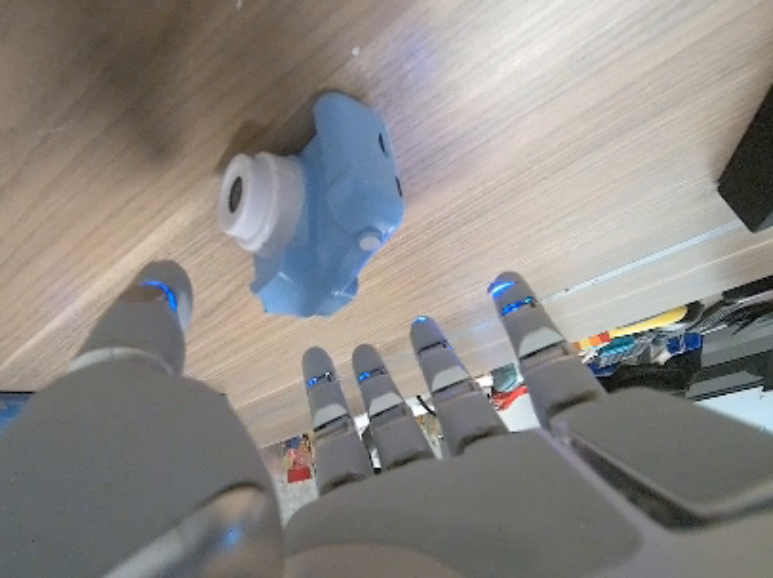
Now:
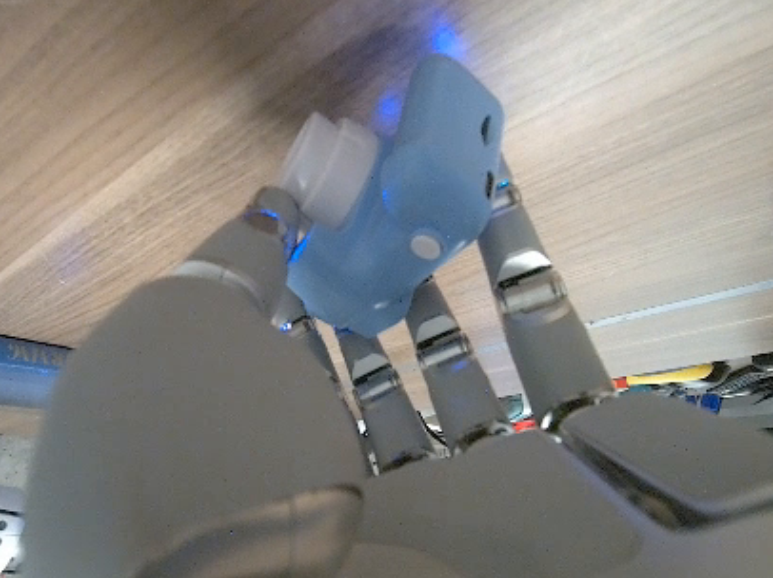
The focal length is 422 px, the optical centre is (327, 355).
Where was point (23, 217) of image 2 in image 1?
[57, 287]
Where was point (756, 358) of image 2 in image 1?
[727, 293]
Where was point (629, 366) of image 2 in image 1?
[607, 322]
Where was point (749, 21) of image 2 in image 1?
[647, 46]
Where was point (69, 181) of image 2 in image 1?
[99, 252]
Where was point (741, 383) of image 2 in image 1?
[717, 317]
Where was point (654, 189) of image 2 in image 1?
[598, 174]
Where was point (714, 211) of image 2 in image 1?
[654, 183]
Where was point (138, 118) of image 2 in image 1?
[159, 194]
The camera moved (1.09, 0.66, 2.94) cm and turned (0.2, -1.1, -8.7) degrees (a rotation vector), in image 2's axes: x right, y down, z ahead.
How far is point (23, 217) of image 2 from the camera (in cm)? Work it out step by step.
Match in image 1: (57, 287)
Lens distortion: small, but non-square pixels can throw off triangulation
Depth: about 20.4 cm
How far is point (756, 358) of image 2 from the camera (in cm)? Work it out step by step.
Match in image 1: (727, 293)
Lens distortion: small
Corrected for the turn = (727, 293) rotated by (-0.2, 1.1, 8.7) degrees = (747, 356)
Shift in x = 747 - 756 = -9 px, too small to triangulate
Depth: about 75.1 cm
